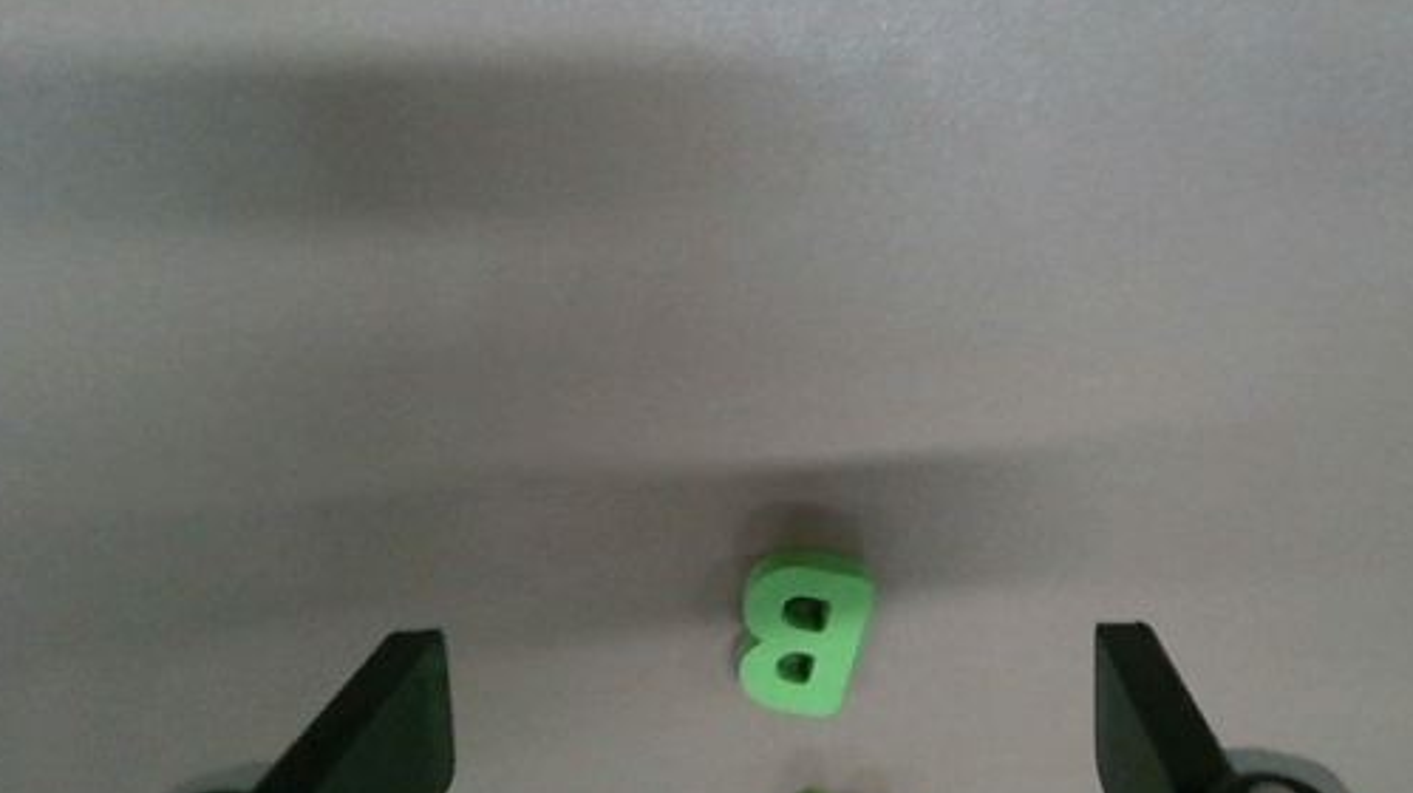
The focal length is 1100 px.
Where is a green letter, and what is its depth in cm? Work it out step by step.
Location: (805, 607)
Edge pixels: (742, 619), (859, 643)
Size in pixels = √((859 − 742)² + (643 − 619)²) = 119 px
Physical size ≈ 1.9 cm
Distance from the camera = focal length × physical size ÷ size in pixels = 1100 × 1.9 ÷ 119 = 17.6 cm
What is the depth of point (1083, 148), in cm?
17.0
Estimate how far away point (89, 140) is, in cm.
15.4
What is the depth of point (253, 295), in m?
0.159
